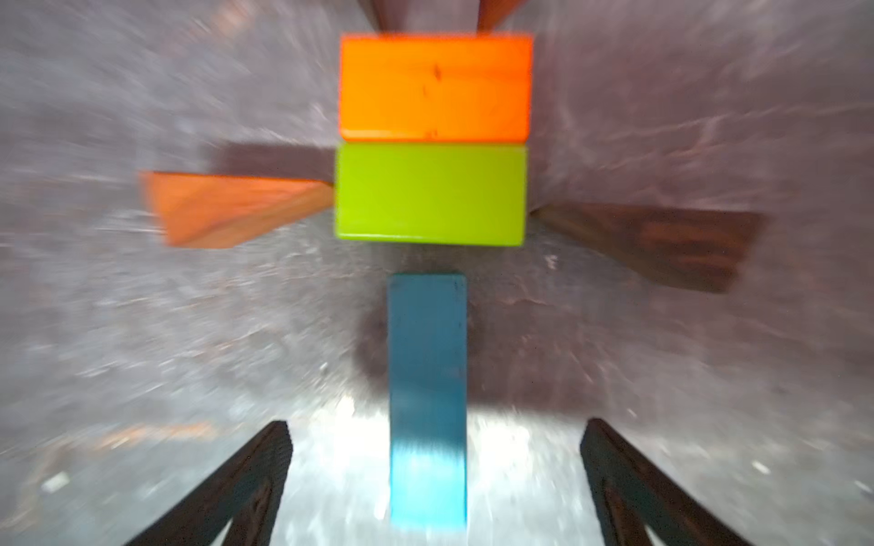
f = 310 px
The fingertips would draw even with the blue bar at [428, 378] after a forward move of 23 mm.
